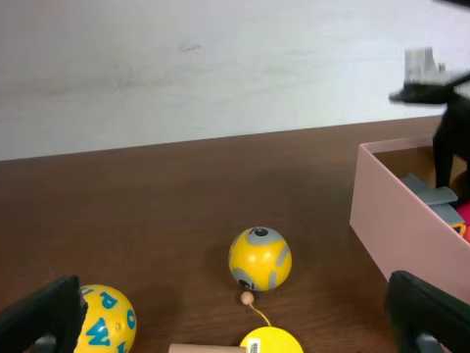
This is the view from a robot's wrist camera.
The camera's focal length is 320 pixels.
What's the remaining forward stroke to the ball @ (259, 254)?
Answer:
14.3 cm along the approach axis.
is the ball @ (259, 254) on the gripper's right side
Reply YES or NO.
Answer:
YES.
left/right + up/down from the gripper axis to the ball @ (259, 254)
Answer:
The gripper should go 1.9 cm to the right and 10.5 cm down.
